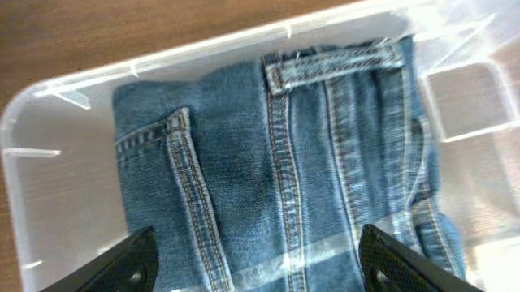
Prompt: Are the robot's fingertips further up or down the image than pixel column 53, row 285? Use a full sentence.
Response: In the image, the robot's fingertips appear further up.

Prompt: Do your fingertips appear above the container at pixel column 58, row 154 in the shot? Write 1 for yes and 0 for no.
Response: 0.

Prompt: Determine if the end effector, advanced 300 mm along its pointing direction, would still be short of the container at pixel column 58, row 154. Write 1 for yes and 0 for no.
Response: 0

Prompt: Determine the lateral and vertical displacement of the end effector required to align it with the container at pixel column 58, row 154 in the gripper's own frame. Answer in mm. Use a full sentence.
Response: The in-plane displacement from the gripper axis to the container at pixel column 58, row 154 amounts to 211 mm to the left and 56 mm down.

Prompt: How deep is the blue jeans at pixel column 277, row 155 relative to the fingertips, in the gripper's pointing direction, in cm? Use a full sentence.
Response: The blue jeans at pixel column 277, row 155 lies ahead of the gripper tips, along the gripper axis, by 6.1 cm.

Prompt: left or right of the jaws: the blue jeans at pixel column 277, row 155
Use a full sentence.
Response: In this image, the blue jeans at pixel column 277, row 155 sits on the gripper's right.

